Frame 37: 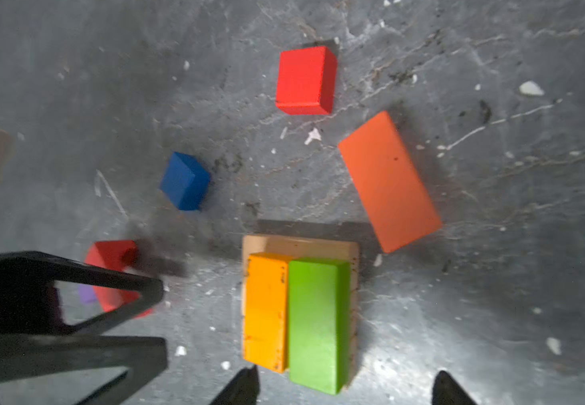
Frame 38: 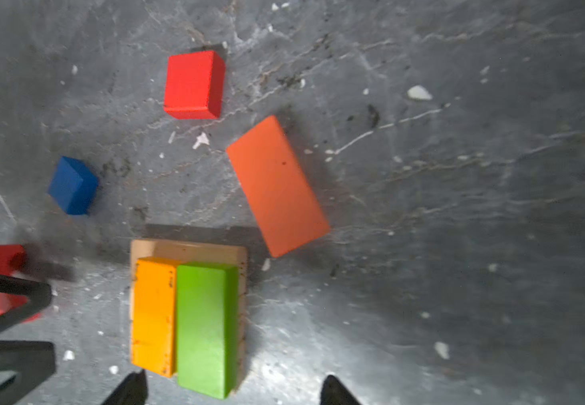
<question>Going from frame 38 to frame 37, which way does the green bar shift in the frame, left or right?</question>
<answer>Right.</answer>
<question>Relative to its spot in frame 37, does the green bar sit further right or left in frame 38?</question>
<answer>Left.</answer>
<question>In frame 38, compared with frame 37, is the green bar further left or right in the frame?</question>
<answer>Left.</answer>
